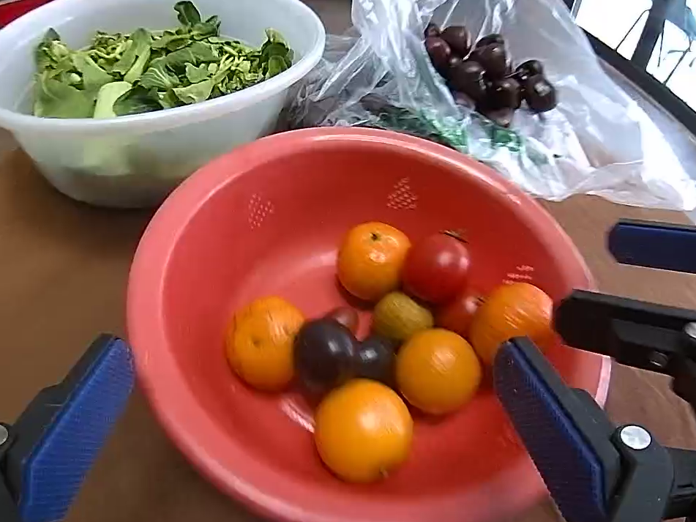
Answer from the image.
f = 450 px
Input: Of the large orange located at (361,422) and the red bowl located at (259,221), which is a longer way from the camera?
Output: The red bowl.
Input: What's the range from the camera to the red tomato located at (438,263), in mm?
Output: 191 mm.
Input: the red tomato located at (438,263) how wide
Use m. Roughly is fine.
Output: 0.03 m.
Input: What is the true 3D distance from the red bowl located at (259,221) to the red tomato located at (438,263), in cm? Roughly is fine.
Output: 9 cm.
